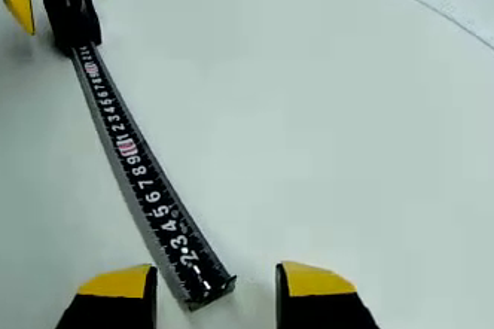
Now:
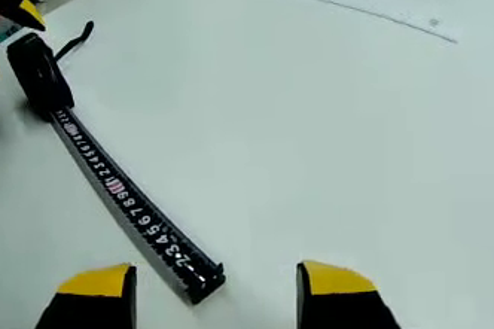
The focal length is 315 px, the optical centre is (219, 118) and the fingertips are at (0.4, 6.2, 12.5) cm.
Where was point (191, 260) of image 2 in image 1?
[200, 259]
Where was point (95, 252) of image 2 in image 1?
[94, 223]
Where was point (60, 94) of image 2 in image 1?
[87, 28]
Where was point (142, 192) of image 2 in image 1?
[156, 161]
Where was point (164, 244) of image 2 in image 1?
[170, 233]
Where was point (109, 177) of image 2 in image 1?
[122, 135]
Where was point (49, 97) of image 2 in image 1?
[75, 30]
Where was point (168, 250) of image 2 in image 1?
[174, 242]
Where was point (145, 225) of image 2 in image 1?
[152, 203]
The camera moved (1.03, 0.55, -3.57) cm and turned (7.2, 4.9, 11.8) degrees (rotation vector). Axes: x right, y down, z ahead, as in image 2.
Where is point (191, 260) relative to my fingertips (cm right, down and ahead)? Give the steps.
Same point in image 1: (200, 259)
Lens distortion: large, but it has little effect on this depth
Corrected for the turn = (200, 259) rotated by (-7.2, -4.9, -11.8) degrees = (206, 314)
Parallax in y = 314 − 260 = 54 px
Pixels from centre = 314 − 118 = 196 px
Depth = (focal length × move down − pixels from centre × move ahead) ÷ parallax = (315 × 0.55 − 196 × (-3.57)) ÷ 54 = (173.25 − (-699.72)) ÷ 54 = 872.97 ÷ 54 = 16.2 cm
Right of the camera ≈ -1.5 cm
Down from the camera ≈ 7.8 cm
From the fingertips = (right, down, depth) − fingertips = (-1.5, 7.8, 16.2) − (0.4, 6.2, 12.5) = (-1.9, 1.6, 3.7) cm
Between the fingers? no
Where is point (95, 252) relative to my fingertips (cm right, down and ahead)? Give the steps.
Same point in image 1: (94, 223)
Lens distortion: too large to triangulate
Estimated depth ≈ 18.8 cm
Right of the camera ≈ -8.4 cm
Down from the camera ≈ 9.1 cm
From the fingertips = (right, down, depth) − fingertips = (-8.4, 9.1, 18.8) − (0.4, 6.2, 12.5) = (-8.8, 2.9, 6.3) cm
Between the fingers? no
